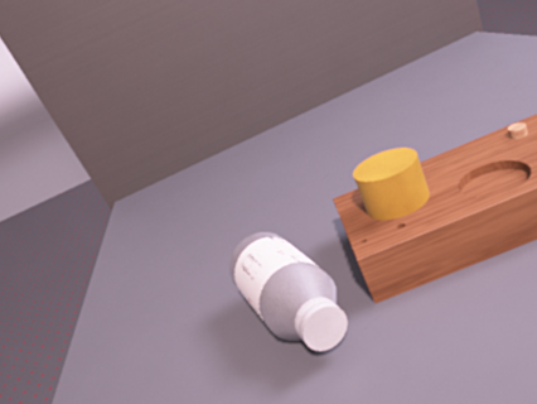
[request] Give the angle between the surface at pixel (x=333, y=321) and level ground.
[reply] ~90°
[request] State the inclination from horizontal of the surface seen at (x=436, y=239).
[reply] ~90°
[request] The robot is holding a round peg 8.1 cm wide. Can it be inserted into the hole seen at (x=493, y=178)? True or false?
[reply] false
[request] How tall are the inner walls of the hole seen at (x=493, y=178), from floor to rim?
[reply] ~0.8 cm
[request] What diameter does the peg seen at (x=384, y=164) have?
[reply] ~4.9 cm
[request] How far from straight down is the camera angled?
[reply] ~68°
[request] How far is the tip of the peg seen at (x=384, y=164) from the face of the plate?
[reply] ~3.3 cm
